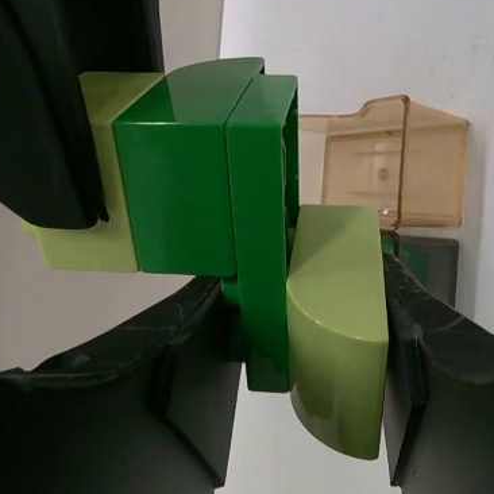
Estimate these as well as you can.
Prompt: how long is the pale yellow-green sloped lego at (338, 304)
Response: 2.2 in

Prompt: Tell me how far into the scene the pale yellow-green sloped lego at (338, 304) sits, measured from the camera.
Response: 3.9 in

